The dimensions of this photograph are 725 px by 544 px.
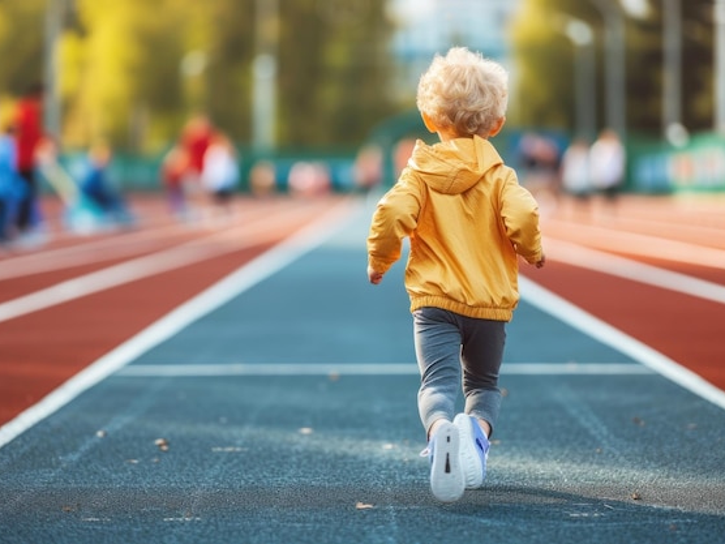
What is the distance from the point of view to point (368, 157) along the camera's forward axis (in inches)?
2537

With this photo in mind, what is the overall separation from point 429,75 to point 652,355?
4.31 metres

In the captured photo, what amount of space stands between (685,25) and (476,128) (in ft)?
198

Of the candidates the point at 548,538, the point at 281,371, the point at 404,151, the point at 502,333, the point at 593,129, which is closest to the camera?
the point at 548,538

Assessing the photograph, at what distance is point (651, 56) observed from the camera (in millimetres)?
71073

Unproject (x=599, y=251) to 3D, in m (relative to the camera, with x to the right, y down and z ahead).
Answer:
(3.22, -0.28, 20.31)

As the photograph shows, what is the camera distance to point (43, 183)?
168ft

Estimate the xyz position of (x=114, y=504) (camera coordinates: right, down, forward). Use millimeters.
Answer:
(-807, 754, 4840)

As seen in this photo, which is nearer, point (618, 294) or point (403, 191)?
point (403, 191)

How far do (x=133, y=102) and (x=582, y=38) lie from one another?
21213 millimetres

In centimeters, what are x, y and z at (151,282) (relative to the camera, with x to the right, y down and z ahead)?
(-213, 11, 1510)

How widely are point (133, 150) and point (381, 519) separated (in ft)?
232

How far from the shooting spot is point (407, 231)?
4.93 meters

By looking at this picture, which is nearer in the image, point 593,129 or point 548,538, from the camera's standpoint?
point 548,538

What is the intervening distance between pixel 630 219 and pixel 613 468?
88.9ft

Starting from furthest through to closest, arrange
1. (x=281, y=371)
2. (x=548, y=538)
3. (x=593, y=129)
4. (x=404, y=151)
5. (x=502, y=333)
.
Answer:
(x=593, y=129), (x=404, y=151), (x=281, y=371), (x=502, y=333), (x=548, y=538)

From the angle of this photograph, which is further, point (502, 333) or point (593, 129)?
point (593, 129)

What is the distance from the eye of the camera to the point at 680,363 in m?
8.51

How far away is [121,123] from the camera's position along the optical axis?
7069 centimetres

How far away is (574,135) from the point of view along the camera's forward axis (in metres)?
73.0

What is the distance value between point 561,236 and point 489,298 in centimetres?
1987

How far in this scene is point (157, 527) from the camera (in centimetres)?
449

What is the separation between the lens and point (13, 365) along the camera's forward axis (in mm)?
8630
